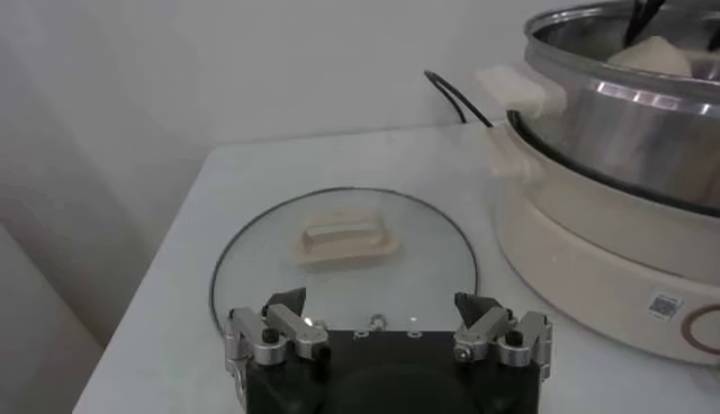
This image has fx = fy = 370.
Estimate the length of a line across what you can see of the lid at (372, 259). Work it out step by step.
True span ≈ 27.5 cm
Endpoints: (223, 254), (475, 263)
Span in pixels = √((475 − 223)² + (263 − 254)²) = 252 px
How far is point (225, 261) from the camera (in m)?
0.407
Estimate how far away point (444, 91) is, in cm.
59.9
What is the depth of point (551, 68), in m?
0.261
